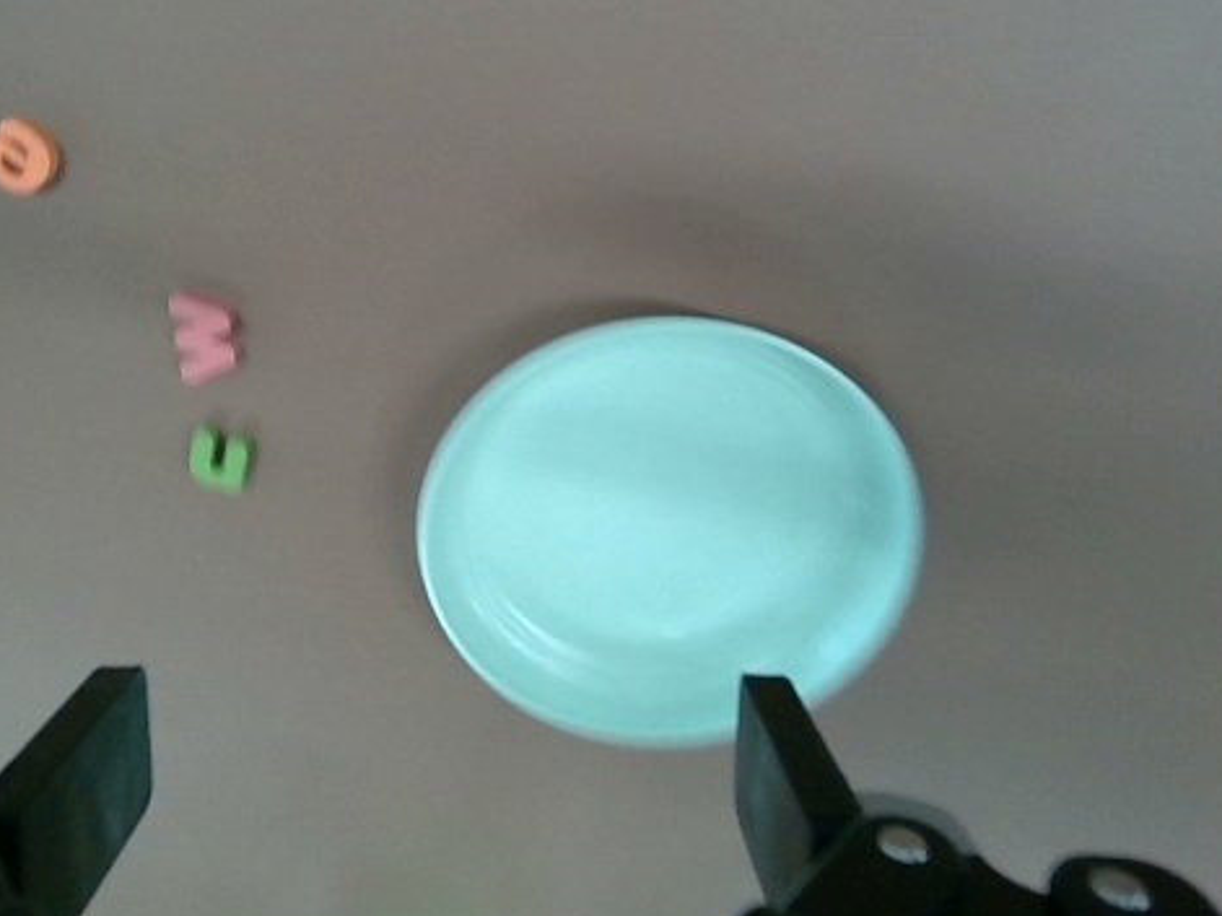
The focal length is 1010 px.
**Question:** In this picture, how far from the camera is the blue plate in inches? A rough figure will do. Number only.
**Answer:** 16

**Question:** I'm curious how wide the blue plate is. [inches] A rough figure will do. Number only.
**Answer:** 8

